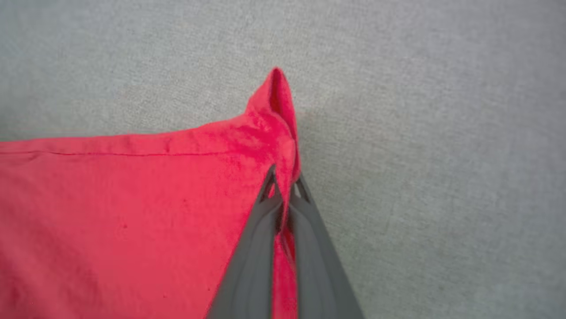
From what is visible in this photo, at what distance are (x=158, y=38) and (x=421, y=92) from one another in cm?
22.3

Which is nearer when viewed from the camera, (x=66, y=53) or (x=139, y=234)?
(x=139, y=234)

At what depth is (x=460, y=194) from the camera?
0.142 m

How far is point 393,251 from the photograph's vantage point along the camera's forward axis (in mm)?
140

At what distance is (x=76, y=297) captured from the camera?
142 mm

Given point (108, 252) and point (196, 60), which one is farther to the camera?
point (196, 60)

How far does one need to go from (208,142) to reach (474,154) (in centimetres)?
18.7

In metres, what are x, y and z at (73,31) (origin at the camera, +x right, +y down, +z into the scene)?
(-0.207, -0.125, 0.204)

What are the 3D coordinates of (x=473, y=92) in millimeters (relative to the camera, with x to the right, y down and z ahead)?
(141, -47, 155)

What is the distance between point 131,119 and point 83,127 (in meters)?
0.046

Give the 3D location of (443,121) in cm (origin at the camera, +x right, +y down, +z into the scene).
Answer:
(11.5, -2.5, 15.2)

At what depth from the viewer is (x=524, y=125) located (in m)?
0.147

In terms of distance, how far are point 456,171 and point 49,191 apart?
1.012 ft

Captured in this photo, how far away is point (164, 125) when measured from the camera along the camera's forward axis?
6.81 inches

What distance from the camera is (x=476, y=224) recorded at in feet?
0.453

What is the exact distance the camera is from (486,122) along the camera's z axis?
15.0cm

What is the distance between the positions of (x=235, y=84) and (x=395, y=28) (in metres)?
0.136

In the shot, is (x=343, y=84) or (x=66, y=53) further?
(x=66, y=53)

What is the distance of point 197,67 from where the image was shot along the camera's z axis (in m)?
0.180

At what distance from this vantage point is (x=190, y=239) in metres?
0.148

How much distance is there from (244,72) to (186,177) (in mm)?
92
